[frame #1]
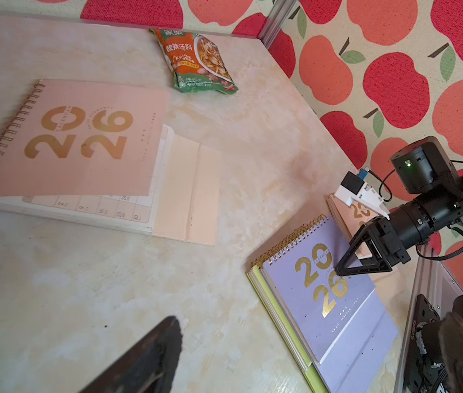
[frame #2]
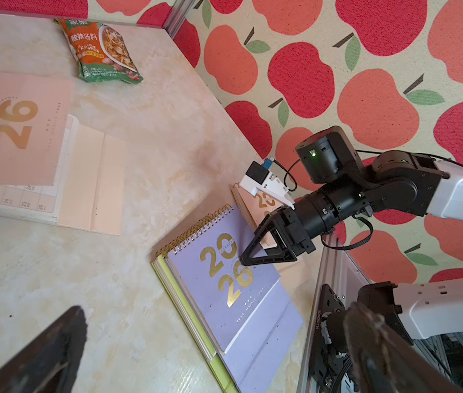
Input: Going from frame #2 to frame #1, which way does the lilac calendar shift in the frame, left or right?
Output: Right.
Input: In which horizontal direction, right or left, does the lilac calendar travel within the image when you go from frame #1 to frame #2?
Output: Left.
